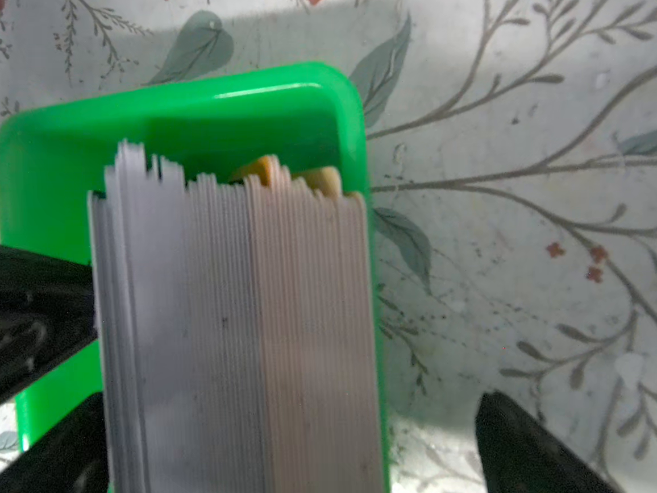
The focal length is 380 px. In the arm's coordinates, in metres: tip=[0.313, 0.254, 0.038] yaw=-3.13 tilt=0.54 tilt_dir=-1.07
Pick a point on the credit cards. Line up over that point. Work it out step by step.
Credit cards: at (235, 335)
Where the gripper would land: (296, 414)
Error right in the image ≈ -0.007 m
Error up in the image ≈ 0.024 m
Image right, in the arm's axes = (cos(yaw), sin(yaw)) = (cos(-3.13), sin(-3.13)) = (-1.000, -0.012)
Image up, in the arm's axes = (-sin(yaw), cos(yaw)) = (0.012, -1.000)
Move = error right × image right + error up × image up = -0.007 × (-1.000, -0.012) + 0.024 × (0.012, -1.000) = (0.007, -0.024) m
Target = tip + move = (0.313, 0.254) + (0.007, -0.024) = (0.320, 0.230) m
Distance to move = √(0.007² + (-0.024)²) = 0.025 m
Lined up before the move (within 0.02 m)? 0.025 ≥ 0.02, so no
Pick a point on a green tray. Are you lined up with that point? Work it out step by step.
Green tray: at (40, 145)
Where the gripper would land: (296, 414)
Error right in the image ≈ -0.064 m
Error up in the image ≈ 0.063 m
Image right, in the arm's axes = (cos(yaw), sin(yaw)) = (cos(-3.13), sin(-3.13)) = (-1.000, -0.012)
Image up, in the arm's axes = (-sin(yaw), cos(yaw)) = (0.012, -1.000)
Move = error right × image right + error up × image up = -0.064 × (-1.000, -0.012) + 0.063 × (0.012, -1.000) = (0.065, -0.062) m
Target = tip + move = (0.313, 0.254) + (0.065, -0.062) = (0.378, 0.192) m
Distance to move = √(0.065² + (-0.062)²) = 0.090 m
Lined up (within 0.02 m)? 0.090 ≥ 0.02, so no
